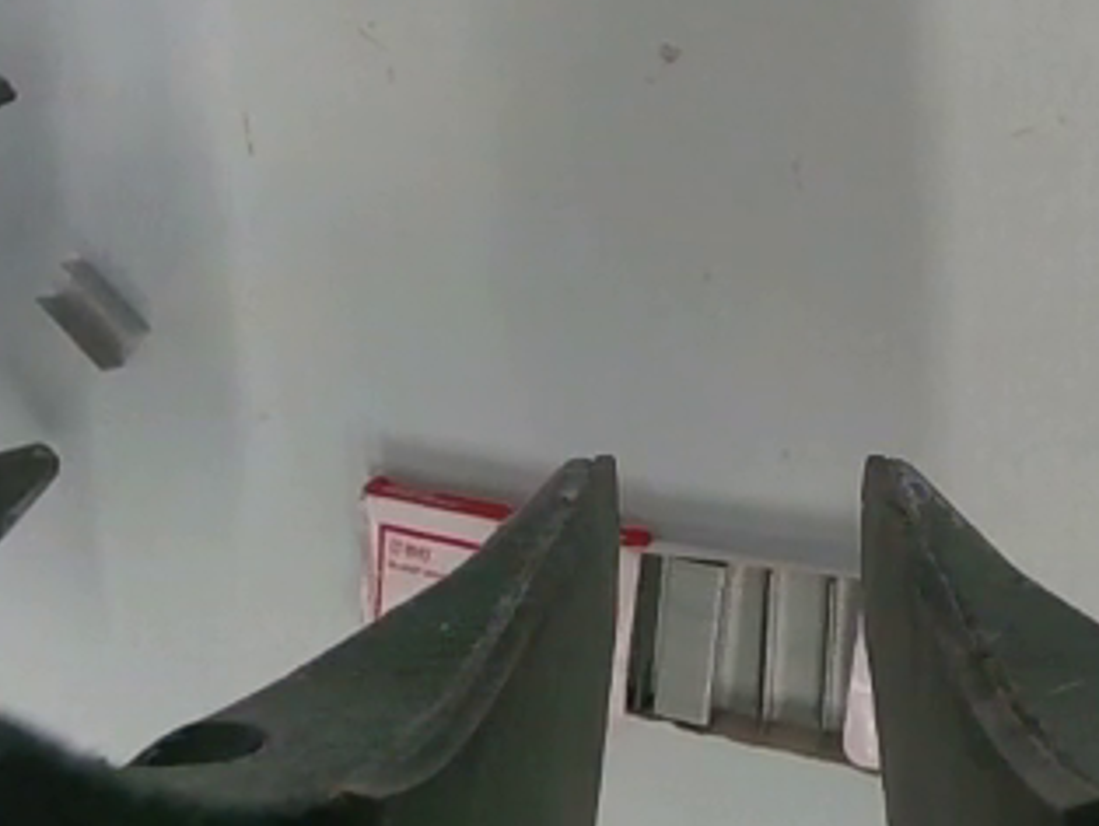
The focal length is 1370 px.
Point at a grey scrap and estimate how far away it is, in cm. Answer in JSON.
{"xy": [89, 309], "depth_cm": 33.8}
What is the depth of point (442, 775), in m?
0.069
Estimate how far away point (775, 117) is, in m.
0.279
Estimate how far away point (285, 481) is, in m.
0.328
